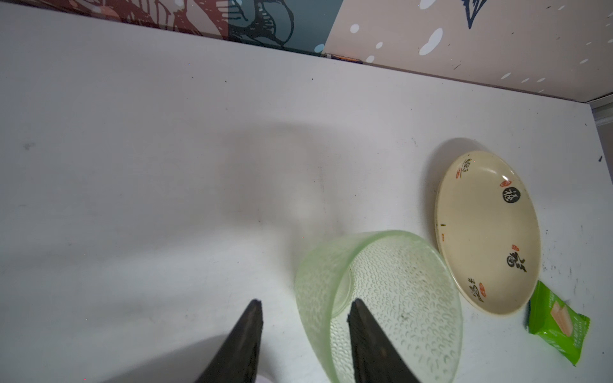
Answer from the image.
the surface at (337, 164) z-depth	18.7 cm.
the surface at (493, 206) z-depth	24.2 cm.
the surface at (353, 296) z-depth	16.7 cm.
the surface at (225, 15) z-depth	16.9 cm.
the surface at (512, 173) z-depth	24.0 cm.
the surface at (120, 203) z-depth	13.0 cm.
